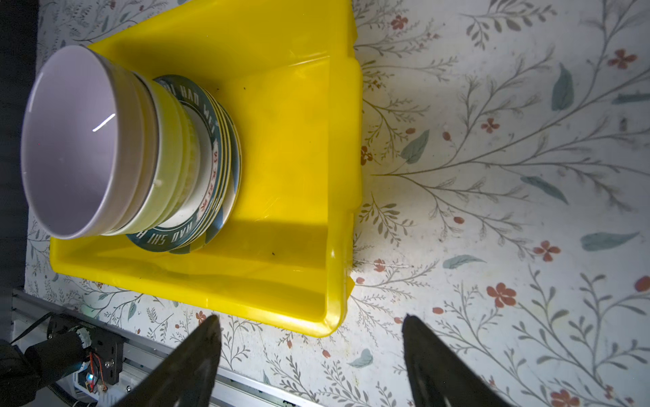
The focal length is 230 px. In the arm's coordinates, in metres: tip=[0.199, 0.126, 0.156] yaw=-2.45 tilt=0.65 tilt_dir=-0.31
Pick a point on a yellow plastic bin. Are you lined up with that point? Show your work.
Yellow plastic bin: pixel (269, 54)
Where the gripper would land if lowered straight down: (342, 290)
Error right in the picture ≈ -0.092 m
Error up in the picture ≈ 0.204 m
Picture right, in the arm's axes = (cos(yaw), sin(yaw)) = (cos(-2.45), sin(-2.45)) = (-0.770, -0.638)
Picture up, in the arm's axes = (-sin(yaw), cos(yaw)) = (0.638, -0.770)
Move = error right * picture right + error up * picture up = -0.092 * (-0.770, -0.638) + 0.204 * (0.638, -0.770) = (0.201, -0.098) m
Goal = tip + move = (0.199, 0.126) + (0.201, -0.098) = (0.400, 0.028) m
Length of the move = sqrt(0.201^2 + (-0.098)^2) = 0.224 m
Lined up (within 0.02 m)? 0.224 >= 0.02, so no
